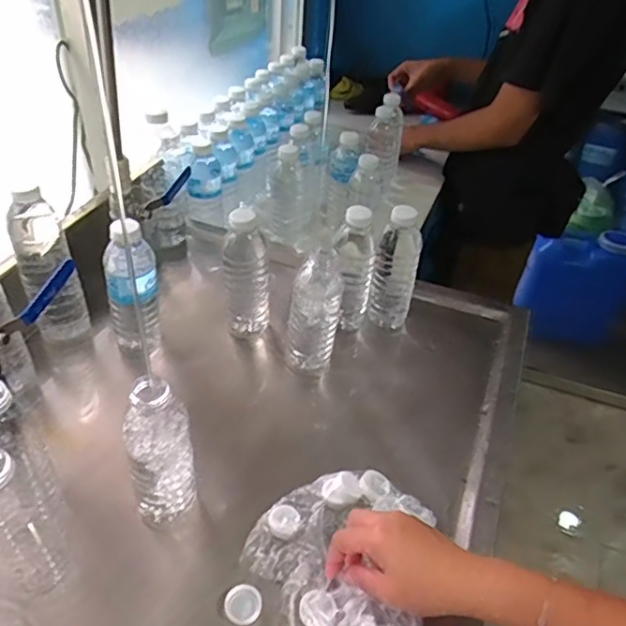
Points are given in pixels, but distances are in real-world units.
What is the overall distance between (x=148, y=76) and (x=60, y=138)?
187 millimetres

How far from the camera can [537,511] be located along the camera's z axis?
1630 mm

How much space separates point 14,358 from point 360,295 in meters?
0.422

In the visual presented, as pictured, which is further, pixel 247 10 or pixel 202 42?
pixel 247 10

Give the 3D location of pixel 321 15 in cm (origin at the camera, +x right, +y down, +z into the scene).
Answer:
(2.2, -72.8, 142.8)

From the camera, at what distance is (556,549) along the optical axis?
1.582 m

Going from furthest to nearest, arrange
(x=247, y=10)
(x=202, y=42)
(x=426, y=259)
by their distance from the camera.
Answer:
(x=426, y=259) → (x=247, y=10) → (x=202, y=42)

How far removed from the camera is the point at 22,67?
0.766 m

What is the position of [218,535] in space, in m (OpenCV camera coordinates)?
(-0.095, 0.225, 0.591)

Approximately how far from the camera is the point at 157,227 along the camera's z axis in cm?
87.6

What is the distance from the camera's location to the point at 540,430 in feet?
5.888

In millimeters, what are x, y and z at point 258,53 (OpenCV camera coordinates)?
(-129, -608, 1371)

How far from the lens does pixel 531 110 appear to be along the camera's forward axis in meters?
0.950

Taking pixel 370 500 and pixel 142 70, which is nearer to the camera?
pixel 370 500

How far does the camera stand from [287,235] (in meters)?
1.000

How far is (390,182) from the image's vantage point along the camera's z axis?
1200 millimetres

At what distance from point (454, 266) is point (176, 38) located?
0.717m

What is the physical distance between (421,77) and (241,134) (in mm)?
531

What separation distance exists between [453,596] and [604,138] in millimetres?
2129

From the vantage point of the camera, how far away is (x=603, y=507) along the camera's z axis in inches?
64.42

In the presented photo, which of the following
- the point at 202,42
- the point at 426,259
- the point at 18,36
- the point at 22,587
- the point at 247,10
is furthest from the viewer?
the point at 426,259

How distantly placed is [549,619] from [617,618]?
45 mm

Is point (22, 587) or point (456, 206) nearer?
point (22, 587)
